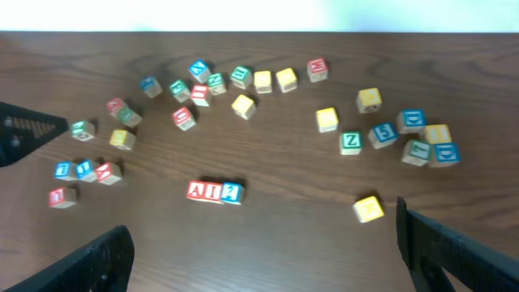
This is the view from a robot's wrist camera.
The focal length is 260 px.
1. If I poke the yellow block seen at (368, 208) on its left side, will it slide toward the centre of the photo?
no
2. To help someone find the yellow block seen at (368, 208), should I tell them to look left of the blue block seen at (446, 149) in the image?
yes
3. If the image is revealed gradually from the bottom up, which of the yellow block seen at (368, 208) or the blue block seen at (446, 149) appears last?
the blue block
